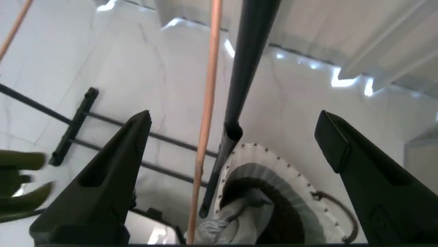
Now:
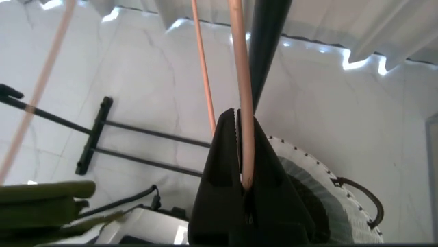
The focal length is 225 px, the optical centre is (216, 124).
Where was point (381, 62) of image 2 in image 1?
[368, 83]
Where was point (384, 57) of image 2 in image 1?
[371, 79]
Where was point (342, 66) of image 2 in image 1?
[331, 83]
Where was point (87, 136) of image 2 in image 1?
[67, 126]
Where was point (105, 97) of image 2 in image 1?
[91, 88]
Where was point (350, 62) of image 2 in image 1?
[339, 78]
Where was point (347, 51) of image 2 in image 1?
[337, 69]
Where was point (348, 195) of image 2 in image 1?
[326, 209]
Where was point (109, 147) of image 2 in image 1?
[88, 140]
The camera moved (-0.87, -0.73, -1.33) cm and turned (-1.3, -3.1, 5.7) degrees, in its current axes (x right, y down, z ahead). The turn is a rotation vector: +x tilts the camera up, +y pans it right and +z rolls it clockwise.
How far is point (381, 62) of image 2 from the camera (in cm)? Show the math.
Match in image 1: (368, 83)
Lens distortion: small
Without the rotation = (368, 83) rotated by (1.3, 3.1, -5.7) degrees = (382, 60)
Shift in y = 60 - 62 = -2 px, too small to triangulate
Depth ~ 114.2 cm
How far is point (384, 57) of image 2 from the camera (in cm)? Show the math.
Match in image 1: (371, 79)
Lens distortion: small
Without the rotation = (371, 79) rotated by (1.3, 3.1, -5.7) degrees = (385, 55)
Shift in y = 55 - 57 = -2 px, too small to triangulate
Depth ~ 113.5 cm
